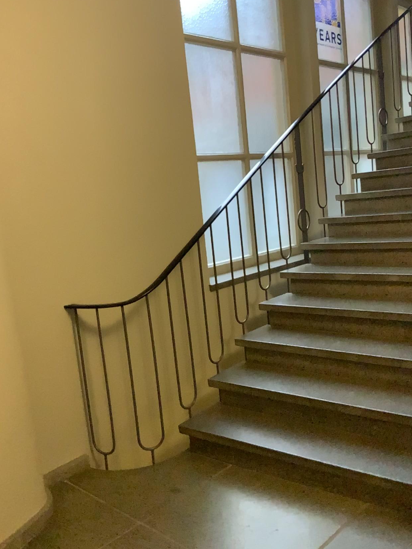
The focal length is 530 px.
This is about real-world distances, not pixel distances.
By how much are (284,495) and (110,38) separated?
260 centimetres

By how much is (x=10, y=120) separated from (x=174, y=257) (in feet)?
3.66

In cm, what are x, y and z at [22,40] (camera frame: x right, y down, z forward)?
(-92, -117, 264)

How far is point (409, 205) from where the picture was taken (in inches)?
155

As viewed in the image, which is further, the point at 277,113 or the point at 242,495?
the point at 277,113

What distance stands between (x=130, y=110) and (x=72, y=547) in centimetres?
230

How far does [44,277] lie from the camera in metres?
2.76

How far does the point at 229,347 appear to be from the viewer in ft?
12.3

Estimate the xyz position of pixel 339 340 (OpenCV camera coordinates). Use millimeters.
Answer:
(785, 386, 3131)

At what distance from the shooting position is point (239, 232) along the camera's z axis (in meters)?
4.01

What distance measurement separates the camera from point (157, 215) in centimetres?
333

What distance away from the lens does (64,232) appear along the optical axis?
9.32 ft

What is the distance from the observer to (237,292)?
381cm

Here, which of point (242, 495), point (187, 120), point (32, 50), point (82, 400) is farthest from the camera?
point (187, 120)

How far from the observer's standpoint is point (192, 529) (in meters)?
2.26

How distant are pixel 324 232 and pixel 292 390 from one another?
170cm

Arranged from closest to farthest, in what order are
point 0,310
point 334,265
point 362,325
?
1. point 0,310
2. point 362,325
3. point 334,265

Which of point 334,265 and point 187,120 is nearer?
point 187,120

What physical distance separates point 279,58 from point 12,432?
12.3 ft

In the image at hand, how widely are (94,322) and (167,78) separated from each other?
1.62 metres

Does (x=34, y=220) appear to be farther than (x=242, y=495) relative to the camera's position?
Yes

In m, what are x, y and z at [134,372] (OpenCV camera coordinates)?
(-0.43, 0.59, 3.19)

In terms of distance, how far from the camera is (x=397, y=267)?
3.58 meters
